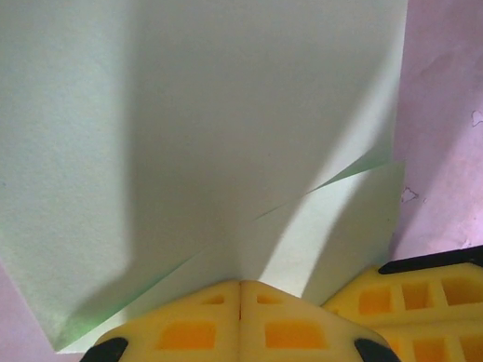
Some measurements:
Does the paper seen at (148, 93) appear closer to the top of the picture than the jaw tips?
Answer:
Yes.
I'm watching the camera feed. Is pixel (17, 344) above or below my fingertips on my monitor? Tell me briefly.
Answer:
In the picture, pixel (17, 344) is below the fingertips.
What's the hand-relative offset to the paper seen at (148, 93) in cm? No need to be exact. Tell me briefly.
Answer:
I'd say 2 cm to the left, 5 cm up and 0 cm back.
